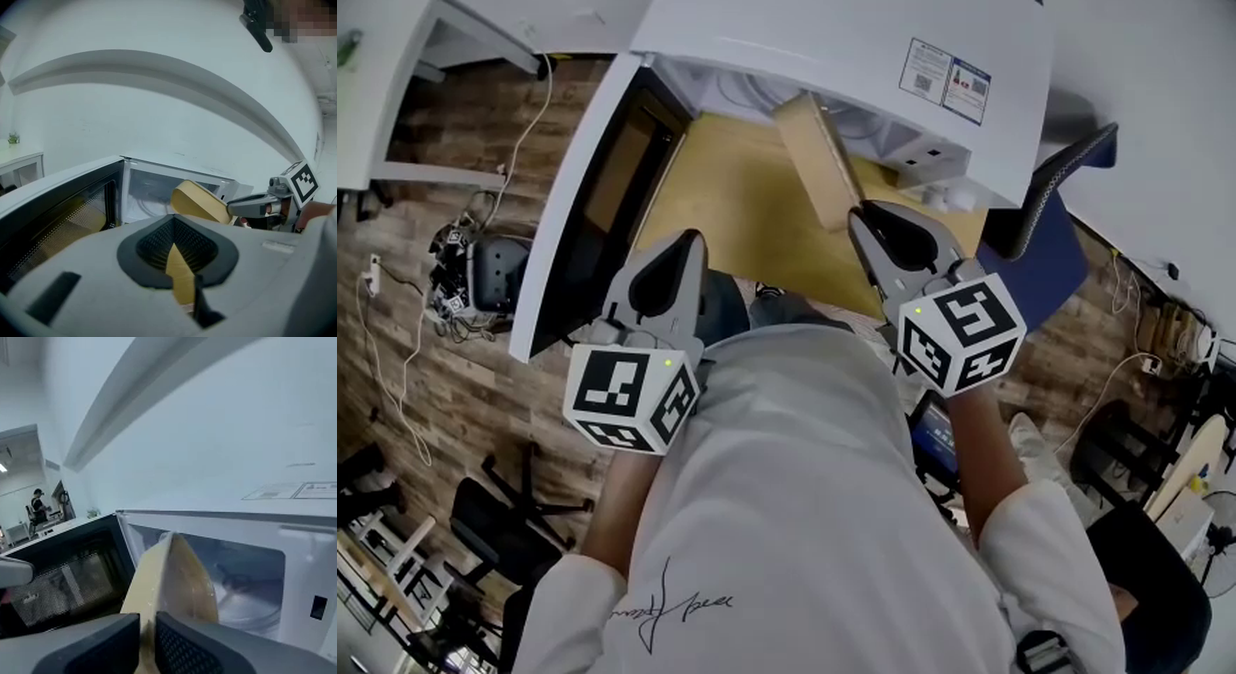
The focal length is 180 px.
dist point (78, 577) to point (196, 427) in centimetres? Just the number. 58.2
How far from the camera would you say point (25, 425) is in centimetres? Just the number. 173.7
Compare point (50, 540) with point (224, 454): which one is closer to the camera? point (50, 540)
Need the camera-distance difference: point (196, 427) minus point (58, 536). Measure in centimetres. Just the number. 31.7
